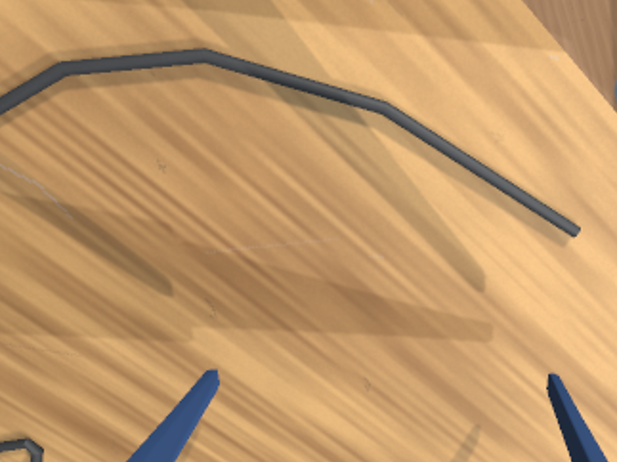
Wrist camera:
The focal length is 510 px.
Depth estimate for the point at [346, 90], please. Around 4.9 in
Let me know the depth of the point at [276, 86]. Around 5.1 in
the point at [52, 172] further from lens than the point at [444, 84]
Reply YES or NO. YES
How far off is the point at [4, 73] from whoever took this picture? Around 5.6 in
